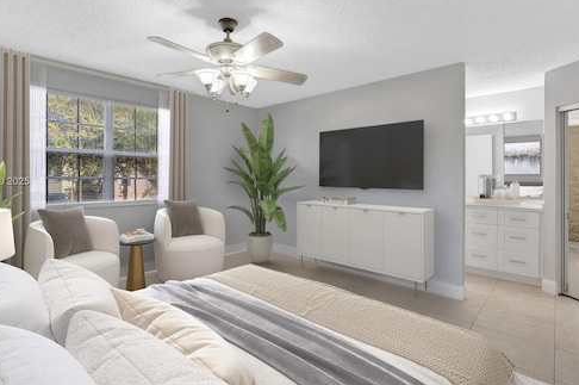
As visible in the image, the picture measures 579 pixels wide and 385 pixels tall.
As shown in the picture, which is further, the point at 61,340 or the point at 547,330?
the point at 547,330

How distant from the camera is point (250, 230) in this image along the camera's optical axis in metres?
5.20

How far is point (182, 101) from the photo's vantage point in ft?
13.4

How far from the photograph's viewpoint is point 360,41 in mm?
2700

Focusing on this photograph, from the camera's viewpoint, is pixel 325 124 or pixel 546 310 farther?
pixel 325 124

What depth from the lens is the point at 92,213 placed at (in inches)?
134

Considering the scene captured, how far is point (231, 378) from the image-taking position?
0.77 m

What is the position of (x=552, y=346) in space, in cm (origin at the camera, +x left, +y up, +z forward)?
(-181, -106, 245)

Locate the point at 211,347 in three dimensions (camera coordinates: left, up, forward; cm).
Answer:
(22, -42, 87)

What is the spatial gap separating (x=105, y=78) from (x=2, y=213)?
2.36 meters

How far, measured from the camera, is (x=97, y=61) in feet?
9.83

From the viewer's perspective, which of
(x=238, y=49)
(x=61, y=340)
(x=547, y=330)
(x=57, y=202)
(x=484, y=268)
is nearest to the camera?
(x=61, y=340)

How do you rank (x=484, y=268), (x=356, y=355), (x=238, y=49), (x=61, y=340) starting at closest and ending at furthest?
(x=61, y=340) < (x=356, y=355) < (x=238, y=49) < (x=484, y=268)

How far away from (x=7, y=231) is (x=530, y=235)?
4.72 m

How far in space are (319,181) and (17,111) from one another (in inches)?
139

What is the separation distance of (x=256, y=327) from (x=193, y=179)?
3.41 meters

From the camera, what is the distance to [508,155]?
4394mm

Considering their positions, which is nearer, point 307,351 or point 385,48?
point 307,351

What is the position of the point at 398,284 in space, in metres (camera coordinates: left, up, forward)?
(-1.19, -1.01, 3.72)

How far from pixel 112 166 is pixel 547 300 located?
4.78 meters

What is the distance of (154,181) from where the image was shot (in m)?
4.03

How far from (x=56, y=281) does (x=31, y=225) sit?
77.4 inches

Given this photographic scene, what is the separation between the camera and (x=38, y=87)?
288 centimetres
